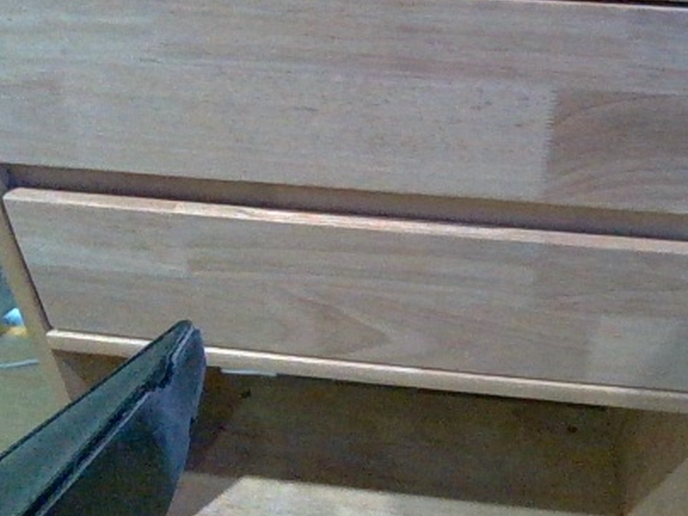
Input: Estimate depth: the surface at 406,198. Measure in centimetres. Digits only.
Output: 45.1
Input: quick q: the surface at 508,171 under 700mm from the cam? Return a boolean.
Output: True
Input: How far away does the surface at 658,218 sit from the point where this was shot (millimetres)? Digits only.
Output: 422
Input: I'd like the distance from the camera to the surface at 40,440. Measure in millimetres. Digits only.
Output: 78
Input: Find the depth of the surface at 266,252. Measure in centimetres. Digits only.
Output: 49.4
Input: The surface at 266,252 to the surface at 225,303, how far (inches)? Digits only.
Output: 2.6
